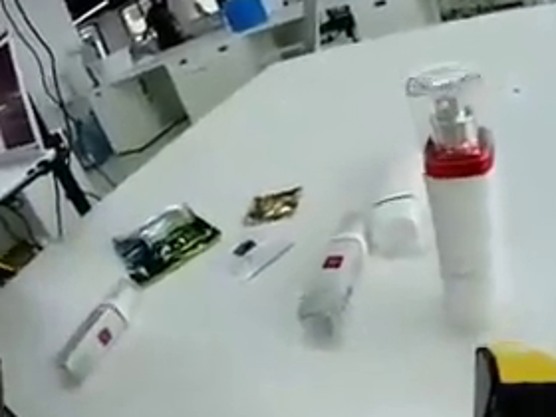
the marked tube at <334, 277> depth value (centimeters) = 32
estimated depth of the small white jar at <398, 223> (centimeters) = 36
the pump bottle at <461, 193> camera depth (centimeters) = 20
